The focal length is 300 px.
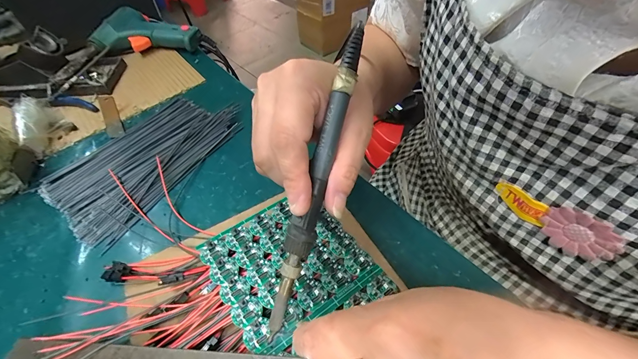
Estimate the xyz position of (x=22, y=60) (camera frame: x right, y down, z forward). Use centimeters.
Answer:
(-39.0, -15.6, 39.4)

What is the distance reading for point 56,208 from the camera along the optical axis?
0.301 metres

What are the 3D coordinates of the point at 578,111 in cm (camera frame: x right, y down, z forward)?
(12.4, -3.3, 14.6)

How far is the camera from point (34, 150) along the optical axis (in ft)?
1.126

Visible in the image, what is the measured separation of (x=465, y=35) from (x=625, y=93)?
88 millimetres

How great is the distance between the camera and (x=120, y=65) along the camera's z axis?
0.449 meters

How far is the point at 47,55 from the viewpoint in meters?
0.399

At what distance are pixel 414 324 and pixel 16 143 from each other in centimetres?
44.0

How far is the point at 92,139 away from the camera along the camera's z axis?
1.206ft

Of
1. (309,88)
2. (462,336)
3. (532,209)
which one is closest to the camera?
(462,336)

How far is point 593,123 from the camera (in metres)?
0.145

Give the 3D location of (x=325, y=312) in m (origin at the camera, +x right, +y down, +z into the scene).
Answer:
(0.005, 0.095, 0.212)

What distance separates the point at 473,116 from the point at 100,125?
0.422 metres

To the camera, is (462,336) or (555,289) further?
(555,289)

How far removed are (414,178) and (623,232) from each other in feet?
0.697

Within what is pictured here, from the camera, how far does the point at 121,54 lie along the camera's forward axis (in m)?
0.468

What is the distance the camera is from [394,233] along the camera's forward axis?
0.858 ft

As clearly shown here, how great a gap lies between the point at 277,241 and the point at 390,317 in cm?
13.4

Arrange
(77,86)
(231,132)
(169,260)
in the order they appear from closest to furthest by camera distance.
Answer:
(169,260), (231,132), (77,86)

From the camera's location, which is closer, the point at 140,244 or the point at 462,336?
the point at 462,336

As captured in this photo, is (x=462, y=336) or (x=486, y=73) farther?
(x=486, y=73)

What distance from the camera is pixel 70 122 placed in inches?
15.12

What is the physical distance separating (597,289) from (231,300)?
0.801ft
